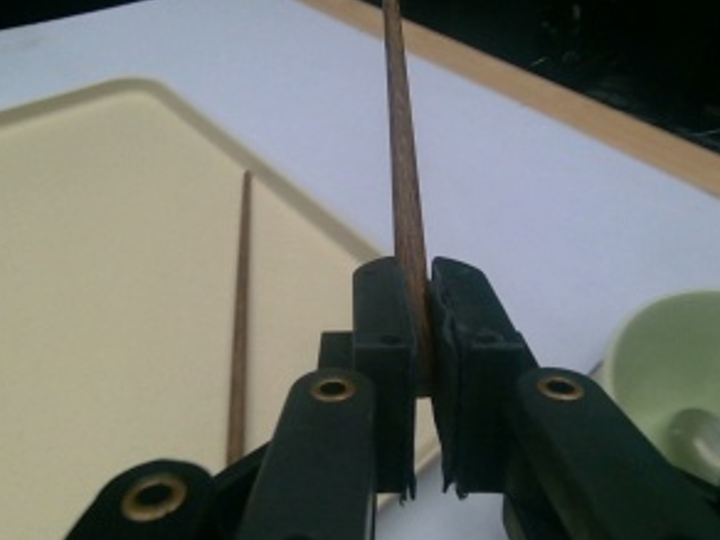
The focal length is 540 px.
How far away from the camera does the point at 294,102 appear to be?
43.1cm

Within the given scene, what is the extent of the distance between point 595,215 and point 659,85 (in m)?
1.678

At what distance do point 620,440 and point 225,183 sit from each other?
0.318 metres

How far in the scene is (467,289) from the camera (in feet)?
0.306

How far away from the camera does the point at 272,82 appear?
0.454m

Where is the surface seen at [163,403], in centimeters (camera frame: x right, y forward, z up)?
(-8.5, 23.5, -5.8)

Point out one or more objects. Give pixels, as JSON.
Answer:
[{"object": "stick", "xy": [408, 159]}]

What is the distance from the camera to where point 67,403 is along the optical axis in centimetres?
23.3

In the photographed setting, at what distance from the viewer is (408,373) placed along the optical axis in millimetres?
76

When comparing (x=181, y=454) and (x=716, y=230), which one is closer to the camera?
(x=181, y=454)

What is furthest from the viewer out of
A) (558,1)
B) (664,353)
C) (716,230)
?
(558,1)

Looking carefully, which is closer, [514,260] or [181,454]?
[181,454]

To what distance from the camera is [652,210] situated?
0.349 metres

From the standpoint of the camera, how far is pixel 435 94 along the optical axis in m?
0.448

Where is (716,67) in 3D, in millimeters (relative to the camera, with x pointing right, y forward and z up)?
(1079, 1590, 613)

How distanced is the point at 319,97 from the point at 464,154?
134 millimetres

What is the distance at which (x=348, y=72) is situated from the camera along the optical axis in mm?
471

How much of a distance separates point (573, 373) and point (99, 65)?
0.508 meters
